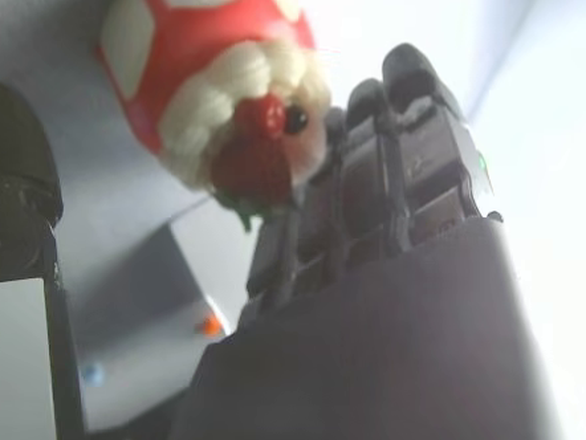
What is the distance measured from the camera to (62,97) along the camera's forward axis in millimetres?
143

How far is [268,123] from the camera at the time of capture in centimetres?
11.4

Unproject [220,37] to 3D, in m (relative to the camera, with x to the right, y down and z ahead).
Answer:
(-0.019, -0.047, 0.112)

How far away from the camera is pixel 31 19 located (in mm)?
117

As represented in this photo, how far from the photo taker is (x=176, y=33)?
11.1 cm

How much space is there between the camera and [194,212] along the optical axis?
0.250m

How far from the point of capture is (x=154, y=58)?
113mm

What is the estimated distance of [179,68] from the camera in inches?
4.43

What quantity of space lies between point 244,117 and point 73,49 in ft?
0.201

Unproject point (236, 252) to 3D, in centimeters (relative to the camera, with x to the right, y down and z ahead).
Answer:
(-3.1, 1.8, 23.9)

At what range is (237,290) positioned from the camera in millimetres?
230

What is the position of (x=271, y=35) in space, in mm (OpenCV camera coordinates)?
(-6, -51, 119)

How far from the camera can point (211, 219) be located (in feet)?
0.810
